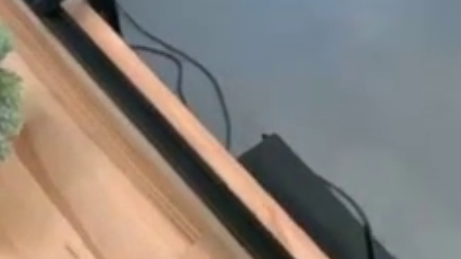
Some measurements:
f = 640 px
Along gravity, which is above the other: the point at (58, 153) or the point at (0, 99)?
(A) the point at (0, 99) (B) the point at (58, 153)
(A) the point at (0, 99)
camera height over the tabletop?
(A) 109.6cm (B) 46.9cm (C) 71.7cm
(B) 46.9cm
